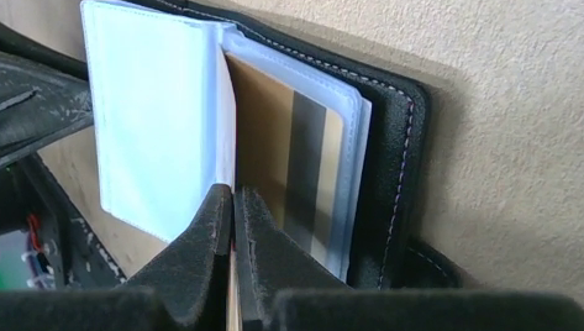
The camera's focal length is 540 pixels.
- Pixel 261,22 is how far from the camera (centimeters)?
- Roughly 16 cm from the viewpoint.
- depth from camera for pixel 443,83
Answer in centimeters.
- The depth is 12 cm.
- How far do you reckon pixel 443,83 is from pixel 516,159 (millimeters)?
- Around 22 mm, point to point.
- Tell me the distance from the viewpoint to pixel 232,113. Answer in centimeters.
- Close to 17 cm.
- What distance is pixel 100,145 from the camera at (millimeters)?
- 220 mm or so.
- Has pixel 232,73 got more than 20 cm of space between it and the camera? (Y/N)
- N
